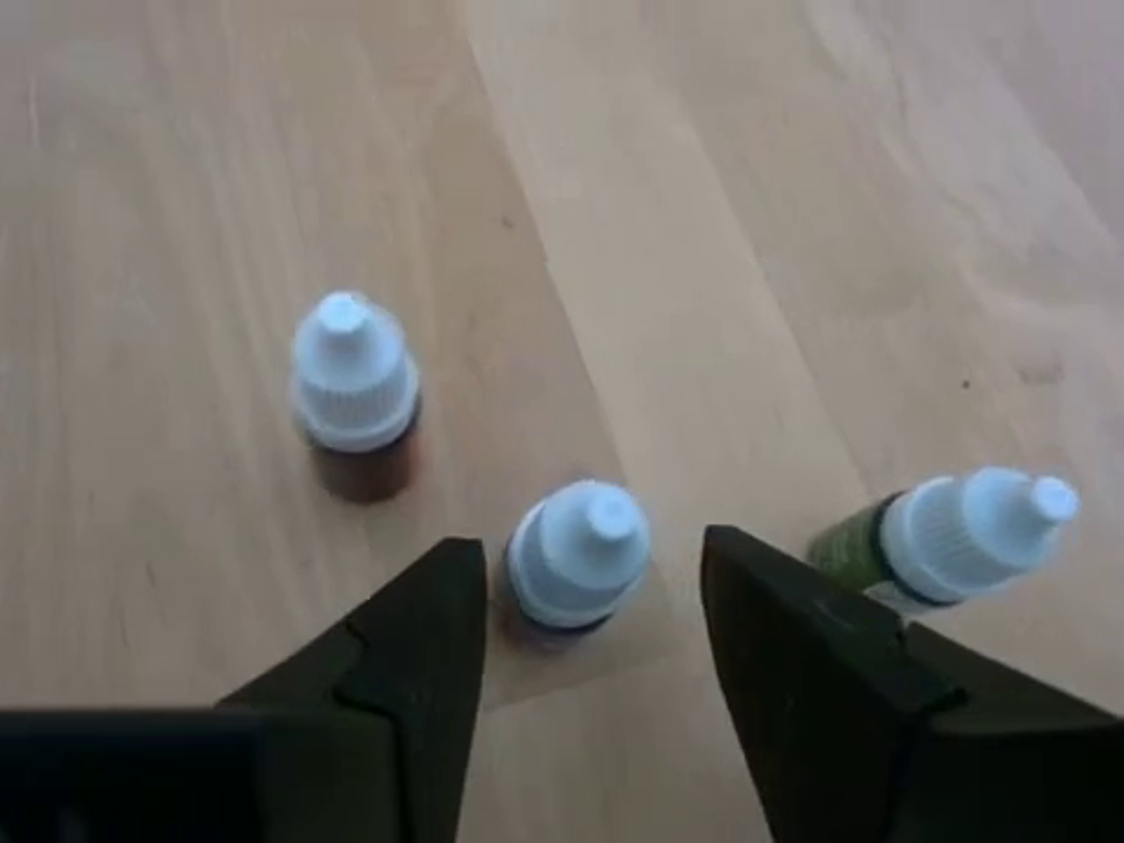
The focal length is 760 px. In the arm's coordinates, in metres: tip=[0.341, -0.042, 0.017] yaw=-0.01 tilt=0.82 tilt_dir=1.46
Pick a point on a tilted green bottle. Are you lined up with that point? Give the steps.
Tilted green bottle: at (935, 539)
Going straight down, the gripper lands at: (596, 558)
Gap right in the picture ≈ 0.046 m
Gap up in the picture ≈ 0.001 m
Picture right, in the arm's axes = (cos(yaw), sin(yaw)) = (cos(-0.01), sin(-0.01)) = (1.000, -0.010)
Picture up, in the arm's axes = (-sin(yaw), cos(yaw)) = (0.010, 1.000)
Move = gap right × picture right + gap up × picture up = 0.046 × (1.000, -0.010) + 0.001 × (0.010, 1.000) = (0.046, 0.001) m
Target = tip + move = (0.341, -0.042) + (0.046, 0.001) = (0.387, -0.041) m
Distance to move = √(0.046² + 0.001²) = 0.046 m
Lined up (within 0.02 m)? 0.046 ≥ 0.02, so no
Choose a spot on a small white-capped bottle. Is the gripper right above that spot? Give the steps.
Small white-capped bottle: at (577, 558)
Going straight down, the gripper lands at: (596, 558)
Gap right in the picture ≈ -0.005 m
Gap up in the picture ≈ -0.003 m
Picture right, in the arm's axes = (cos(yaw), sin(yaw)) = (cos(-0.01), sin(-0.01)) = (1.000, -0.010)
Picture up, in the arm's axes = (-sin(yaw), cos(yaw)) = (0.010, 1.000)
Move = gap right × picture right + gap up × picture up = -0.005 × (1.000, -0.010) + (-0.003) × (0.010, 1.000) = (-0.005, -0.003) m
Target = tip + move = (0.341, -0.042) + (-0.005, -0.003) = (0.336, -0.045) m
Distance to move = √((-0.005)² + (-0.003)²) = 0.006 m
Lined up (within 0.02 m)? 0.006 < 0.02, so yes
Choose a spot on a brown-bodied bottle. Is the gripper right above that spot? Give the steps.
Brown-bodied bottle: at (352, 392)
Going straight down, the gripper lands at: (596, 558)
Gap right in the picture ≈ -0.035 m
Gap up in the picture ≈ 0.016 m
Picture right, in the arm's axes = (cos(yaw), sin(yaw)) = (cos(-0.01), sin(-0.01)) = (1.000, -0.010)
Picture up, in the arm's axes = (-sin(yaw), cos(yaw)) = (0.010, 1.000)
Move = gap right × picture right + gap up × picture up = -0.035 × (1.000, -0.010) + 0.016 × (0.010, 1.000) = (-0.035, 0.016) m
Target = tip + move = (0.341, -0.042) + (-0.035, 0.016) = (0.306, -0.026) m
Distance to move = √((-0.035)² + 0.016²) = 0.038 m
Lined up (within 0.02 m)? 0.038 ≥ 0.02, so no
